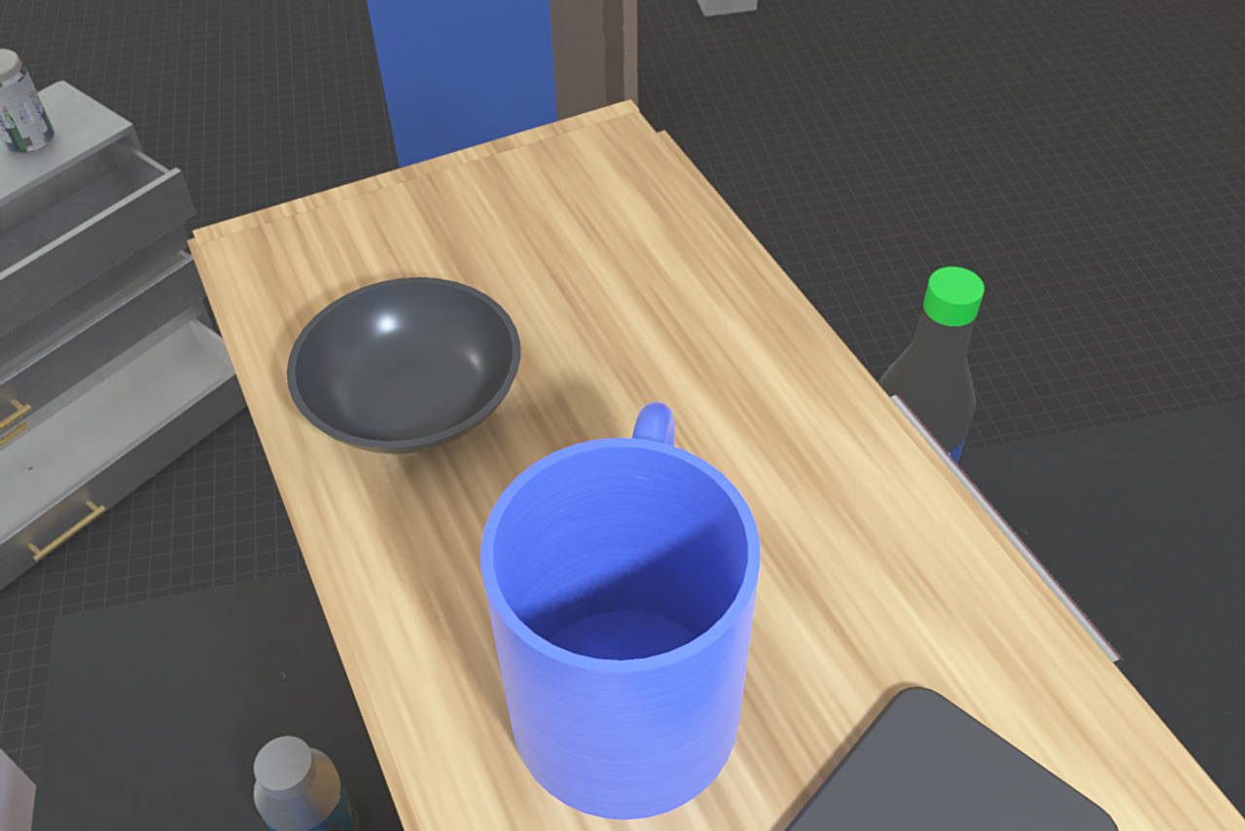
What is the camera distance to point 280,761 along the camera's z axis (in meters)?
0.63

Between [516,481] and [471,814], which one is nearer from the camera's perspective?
[516,481]

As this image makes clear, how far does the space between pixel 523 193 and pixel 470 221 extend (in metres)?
0.03

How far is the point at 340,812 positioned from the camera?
2.169ft

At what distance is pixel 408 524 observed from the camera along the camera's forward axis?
0.40 metres

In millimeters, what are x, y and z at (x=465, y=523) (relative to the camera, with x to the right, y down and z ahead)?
(-53, 37, 404)

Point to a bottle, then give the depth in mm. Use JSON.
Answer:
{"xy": [301, 789], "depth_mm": 625}

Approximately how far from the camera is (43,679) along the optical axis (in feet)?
5.95

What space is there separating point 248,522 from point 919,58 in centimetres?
189.7

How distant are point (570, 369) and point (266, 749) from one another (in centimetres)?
31.6

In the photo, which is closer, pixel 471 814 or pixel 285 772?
pixel 471 814

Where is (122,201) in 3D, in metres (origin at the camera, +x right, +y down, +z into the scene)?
(-0.746, -0.318, 1.767)

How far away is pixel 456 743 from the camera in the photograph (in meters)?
0.35

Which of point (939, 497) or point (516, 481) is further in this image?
point (939, 497)

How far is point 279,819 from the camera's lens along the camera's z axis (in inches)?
24.93

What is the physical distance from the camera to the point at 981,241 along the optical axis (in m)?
2.42

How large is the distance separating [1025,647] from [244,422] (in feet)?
6.39

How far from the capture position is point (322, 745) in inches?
28.95
